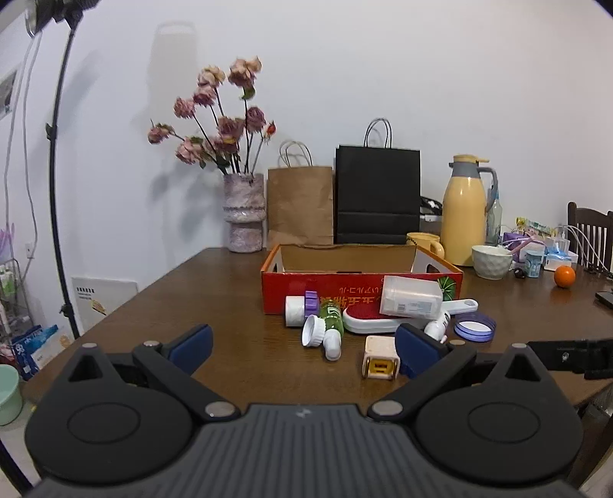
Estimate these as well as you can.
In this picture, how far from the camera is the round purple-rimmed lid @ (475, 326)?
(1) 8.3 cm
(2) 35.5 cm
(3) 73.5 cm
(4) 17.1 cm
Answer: 2
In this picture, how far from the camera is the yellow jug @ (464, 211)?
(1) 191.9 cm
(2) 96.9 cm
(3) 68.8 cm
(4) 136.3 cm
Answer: 3
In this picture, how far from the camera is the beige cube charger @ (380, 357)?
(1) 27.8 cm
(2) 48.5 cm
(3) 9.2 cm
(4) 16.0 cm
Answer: 1
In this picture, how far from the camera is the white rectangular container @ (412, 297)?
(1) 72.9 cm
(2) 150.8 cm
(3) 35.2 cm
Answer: 3
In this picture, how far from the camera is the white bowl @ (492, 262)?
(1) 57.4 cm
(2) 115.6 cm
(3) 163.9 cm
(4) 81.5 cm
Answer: 1
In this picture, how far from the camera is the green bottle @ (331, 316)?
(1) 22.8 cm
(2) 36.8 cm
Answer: 2
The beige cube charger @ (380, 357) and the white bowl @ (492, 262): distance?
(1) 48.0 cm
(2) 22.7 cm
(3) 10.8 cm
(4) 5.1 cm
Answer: 1
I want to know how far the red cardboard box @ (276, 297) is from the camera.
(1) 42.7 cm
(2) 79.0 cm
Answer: 1
